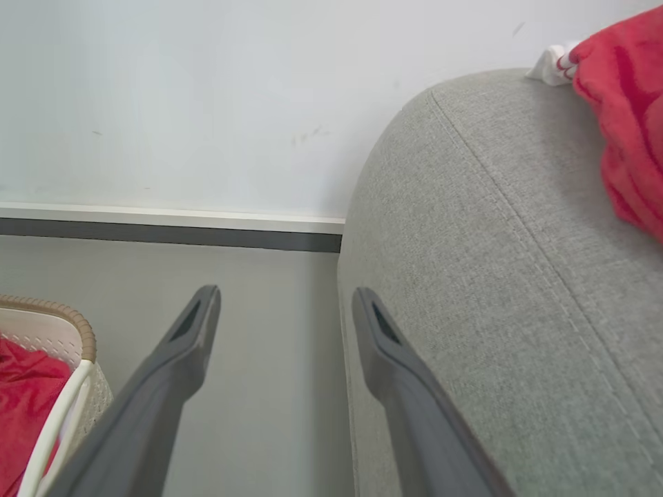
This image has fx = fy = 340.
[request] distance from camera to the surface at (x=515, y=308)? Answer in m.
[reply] 0.137
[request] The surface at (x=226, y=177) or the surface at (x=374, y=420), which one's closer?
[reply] surface at (x=374, y=420)
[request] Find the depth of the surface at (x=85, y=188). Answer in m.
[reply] 0.480
